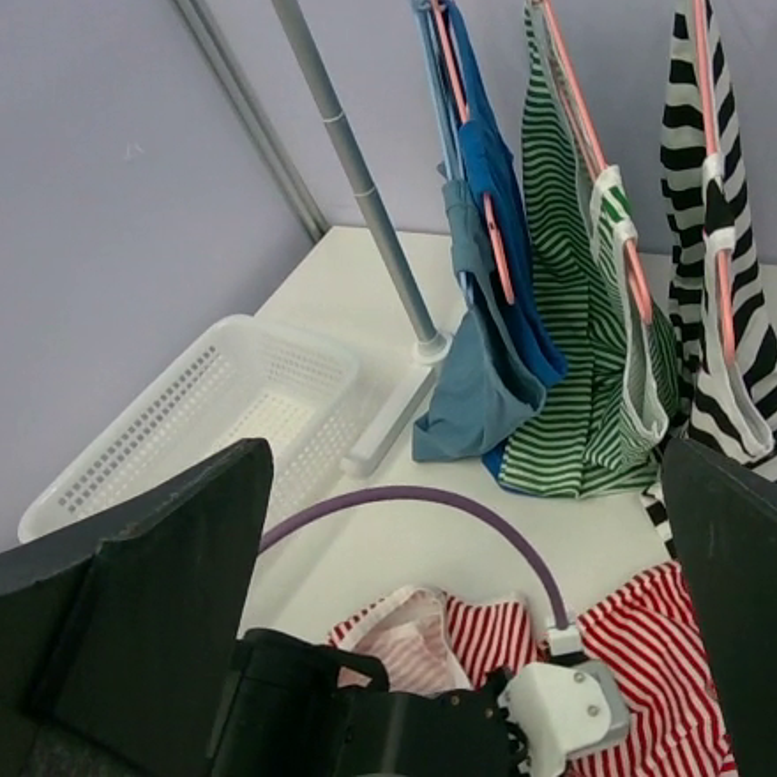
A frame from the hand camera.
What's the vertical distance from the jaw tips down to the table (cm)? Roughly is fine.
46cm
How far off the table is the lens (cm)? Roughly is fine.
58cm
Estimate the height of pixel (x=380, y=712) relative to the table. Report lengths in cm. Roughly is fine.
26cm
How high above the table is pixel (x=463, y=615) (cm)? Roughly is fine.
2cm
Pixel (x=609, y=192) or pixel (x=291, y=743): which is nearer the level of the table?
Pixel (x=291, y=743)
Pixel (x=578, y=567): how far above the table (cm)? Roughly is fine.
0cm
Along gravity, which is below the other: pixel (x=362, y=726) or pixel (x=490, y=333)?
Pixel (x=490, y=333)
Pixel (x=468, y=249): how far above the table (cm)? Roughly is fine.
32cm
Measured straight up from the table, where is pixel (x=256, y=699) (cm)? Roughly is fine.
27cm
